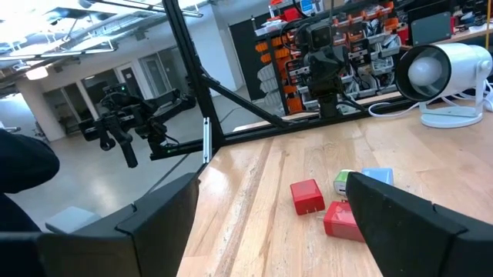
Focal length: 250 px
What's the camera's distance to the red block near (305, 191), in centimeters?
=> 39.6
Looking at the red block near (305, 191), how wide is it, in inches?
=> 1.7
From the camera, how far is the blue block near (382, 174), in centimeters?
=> 37.8
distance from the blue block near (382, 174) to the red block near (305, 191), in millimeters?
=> 119
